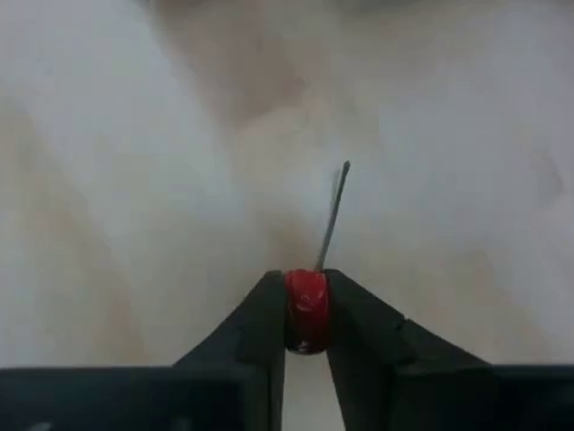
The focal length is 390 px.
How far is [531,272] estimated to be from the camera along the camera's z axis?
0.393 ft

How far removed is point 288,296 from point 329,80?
68 millimetres

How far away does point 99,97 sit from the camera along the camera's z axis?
114 millimetres

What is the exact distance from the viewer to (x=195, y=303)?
11.1 centimetres

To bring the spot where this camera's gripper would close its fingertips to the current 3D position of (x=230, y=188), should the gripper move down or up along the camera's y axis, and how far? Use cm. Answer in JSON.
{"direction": "up", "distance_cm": 2.7}

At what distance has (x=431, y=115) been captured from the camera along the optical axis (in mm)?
122

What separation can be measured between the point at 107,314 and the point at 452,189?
0.358 feet

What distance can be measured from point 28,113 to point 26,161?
1.5cm

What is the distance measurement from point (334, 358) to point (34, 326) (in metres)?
0.09

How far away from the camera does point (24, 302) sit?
0.352ft

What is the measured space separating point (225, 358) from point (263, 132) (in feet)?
0.24

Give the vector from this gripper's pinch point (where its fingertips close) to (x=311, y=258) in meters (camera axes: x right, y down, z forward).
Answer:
(0.003, -0.007, 0.006)

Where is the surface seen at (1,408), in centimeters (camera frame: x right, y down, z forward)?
(-2.7, 1.8, 3.4)

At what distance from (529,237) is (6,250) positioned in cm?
15.6

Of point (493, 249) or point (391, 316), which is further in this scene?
point (493, 249)

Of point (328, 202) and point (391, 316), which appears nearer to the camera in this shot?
point (391, 316)

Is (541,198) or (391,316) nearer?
(391,316)

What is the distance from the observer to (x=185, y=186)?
114mm

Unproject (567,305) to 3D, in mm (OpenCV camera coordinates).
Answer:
(84, 27, 120)

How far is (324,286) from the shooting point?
0.09 m

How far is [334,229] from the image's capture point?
0.12m

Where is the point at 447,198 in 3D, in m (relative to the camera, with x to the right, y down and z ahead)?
(0.048, -0.005, 0.120)

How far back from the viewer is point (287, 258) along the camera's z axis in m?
0.11

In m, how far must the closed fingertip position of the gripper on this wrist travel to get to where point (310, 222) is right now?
0.02

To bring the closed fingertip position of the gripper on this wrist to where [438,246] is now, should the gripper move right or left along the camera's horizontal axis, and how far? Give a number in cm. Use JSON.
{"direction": "right", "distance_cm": 4.1}
